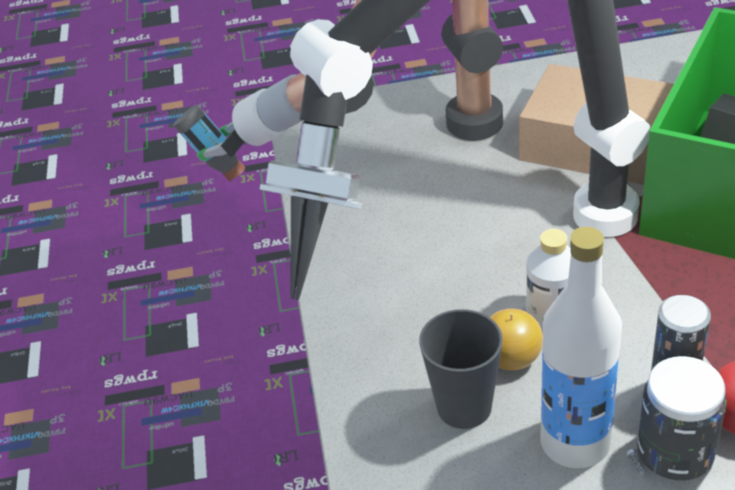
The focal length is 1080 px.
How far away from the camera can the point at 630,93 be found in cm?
151.1

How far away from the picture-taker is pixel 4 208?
2790 mm

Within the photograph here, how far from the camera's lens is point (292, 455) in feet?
6.967

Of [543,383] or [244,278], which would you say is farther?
[244,278]

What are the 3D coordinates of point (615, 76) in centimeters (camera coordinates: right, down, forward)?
(28.8, -19.6, 125.1)

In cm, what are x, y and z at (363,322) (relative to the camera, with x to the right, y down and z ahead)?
(-0.5, 9.7, 134.3)

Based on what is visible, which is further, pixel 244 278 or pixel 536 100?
pixel 244 278

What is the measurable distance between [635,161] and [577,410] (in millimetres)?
491

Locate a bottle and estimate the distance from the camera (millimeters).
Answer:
[207, 138], 1457 millimeters

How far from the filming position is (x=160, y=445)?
217.3cm

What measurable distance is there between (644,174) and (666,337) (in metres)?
0.398

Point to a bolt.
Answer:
(633,455)

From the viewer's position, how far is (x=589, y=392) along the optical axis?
3.509 ft

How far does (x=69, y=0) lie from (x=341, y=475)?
2.795 m

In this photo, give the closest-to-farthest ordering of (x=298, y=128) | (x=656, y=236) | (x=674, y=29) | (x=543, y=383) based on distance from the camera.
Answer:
(x=543, y=383), (x=656, y=236), (x=298, y=128), (x=674, y=29)

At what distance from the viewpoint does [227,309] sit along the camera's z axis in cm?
244.0

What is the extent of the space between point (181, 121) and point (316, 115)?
34.4 centimetres

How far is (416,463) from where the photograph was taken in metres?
1.180

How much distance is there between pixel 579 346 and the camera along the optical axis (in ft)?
3.375
